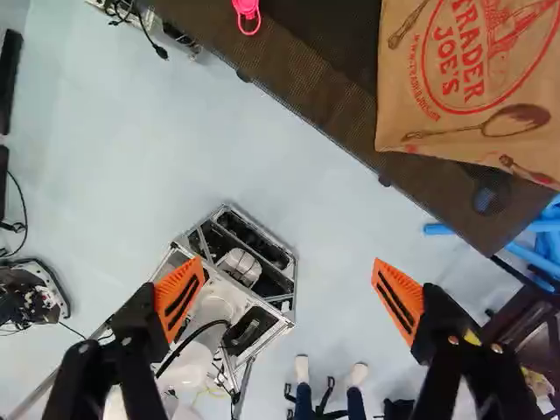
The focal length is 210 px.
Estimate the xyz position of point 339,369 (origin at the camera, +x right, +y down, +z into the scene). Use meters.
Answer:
(0.428, 1.258, 1.722)

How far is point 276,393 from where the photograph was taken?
188.9 centimetres

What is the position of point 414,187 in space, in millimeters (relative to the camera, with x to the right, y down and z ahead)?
(313, -76, 513)

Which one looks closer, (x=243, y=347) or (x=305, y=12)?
(x=305, y=12)

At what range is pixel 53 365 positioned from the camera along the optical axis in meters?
2.005

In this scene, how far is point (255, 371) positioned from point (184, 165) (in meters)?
1.750

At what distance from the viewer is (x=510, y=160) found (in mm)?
226

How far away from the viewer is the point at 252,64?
443mm

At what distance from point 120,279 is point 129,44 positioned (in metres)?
1.491

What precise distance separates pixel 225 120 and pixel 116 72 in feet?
1.952

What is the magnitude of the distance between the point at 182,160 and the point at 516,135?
1308 mm

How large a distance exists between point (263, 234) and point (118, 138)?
38.83 inches

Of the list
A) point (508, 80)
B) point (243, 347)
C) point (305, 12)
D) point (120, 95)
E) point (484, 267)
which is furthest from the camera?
point (484, 267)

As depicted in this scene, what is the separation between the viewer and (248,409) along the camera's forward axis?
199.3cm

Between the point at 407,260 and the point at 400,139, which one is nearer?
the point at 400,139

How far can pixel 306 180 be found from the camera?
1.179 metres

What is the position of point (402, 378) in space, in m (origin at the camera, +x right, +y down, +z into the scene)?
(0.969, 1.344, 1.722)

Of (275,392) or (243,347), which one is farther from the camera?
(275,392)

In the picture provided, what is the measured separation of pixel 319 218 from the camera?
4.119ft

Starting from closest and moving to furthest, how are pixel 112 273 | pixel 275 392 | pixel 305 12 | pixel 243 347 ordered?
pixel 305 12
pixel 243 347
pixel 112 273
pixel 275 392

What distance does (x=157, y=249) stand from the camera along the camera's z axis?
141.6 centimetres

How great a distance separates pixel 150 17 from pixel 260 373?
90.30 inches

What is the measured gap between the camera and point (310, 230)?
1290mm
